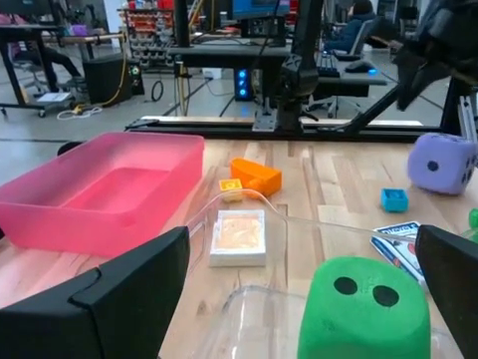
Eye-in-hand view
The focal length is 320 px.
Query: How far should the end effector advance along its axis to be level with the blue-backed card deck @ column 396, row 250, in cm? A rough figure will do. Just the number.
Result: 22
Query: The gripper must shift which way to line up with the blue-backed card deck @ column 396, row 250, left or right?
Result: right
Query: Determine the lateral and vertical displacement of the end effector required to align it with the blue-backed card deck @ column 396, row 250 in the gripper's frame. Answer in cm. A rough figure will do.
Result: right by 12; down by 14
